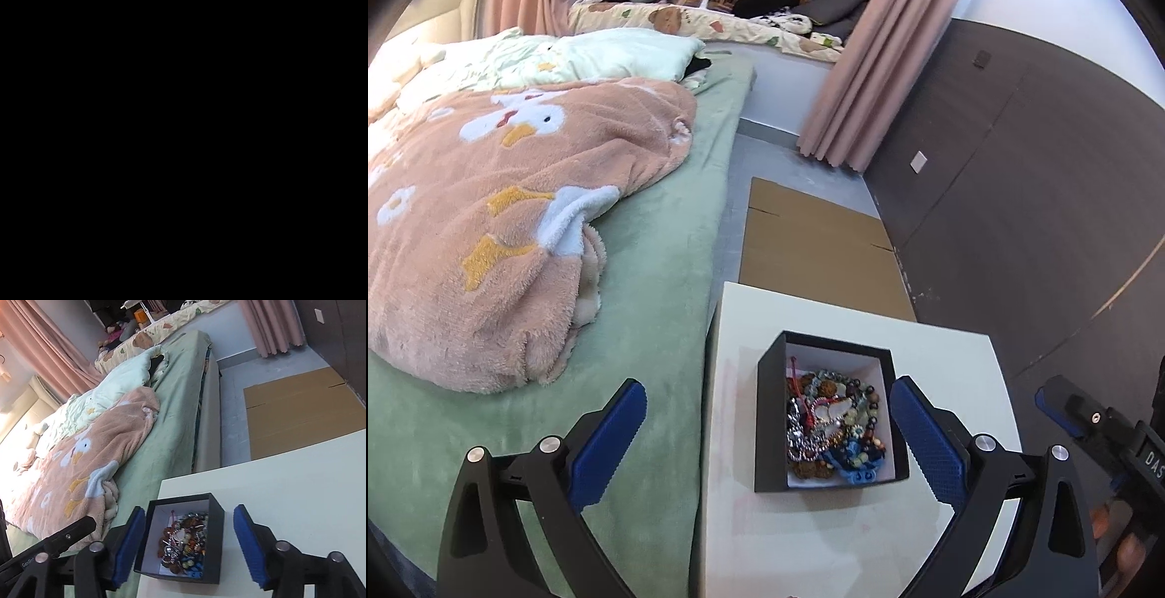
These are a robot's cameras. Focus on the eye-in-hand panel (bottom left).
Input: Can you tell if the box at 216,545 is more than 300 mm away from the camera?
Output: Nope.
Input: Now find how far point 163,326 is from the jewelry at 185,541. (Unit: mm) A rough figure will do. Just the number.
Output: 1708
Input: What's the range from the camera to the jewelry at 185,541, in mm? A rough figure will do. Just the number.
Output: 246
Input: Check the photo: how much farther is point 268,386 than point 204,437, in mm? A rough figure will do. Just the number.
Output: 451
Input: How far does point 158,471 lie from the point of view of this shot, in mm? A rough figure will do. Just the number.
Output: 454
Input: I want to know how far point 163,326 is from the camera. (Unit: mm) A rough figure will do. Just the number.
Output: 1461
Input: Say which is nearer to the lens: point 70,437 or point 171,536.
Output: point 171,536
